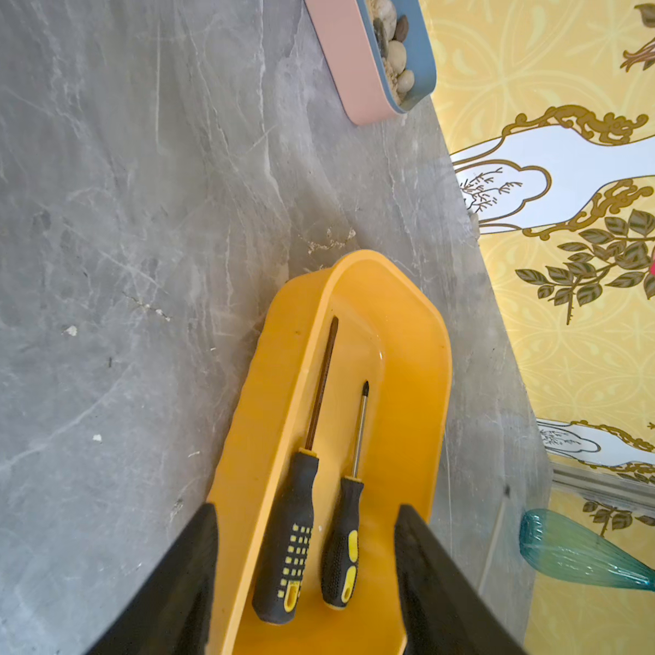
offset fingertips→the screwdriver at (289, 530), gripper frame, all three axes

0.008 m left / 0.136 m down / 0.093 m forward

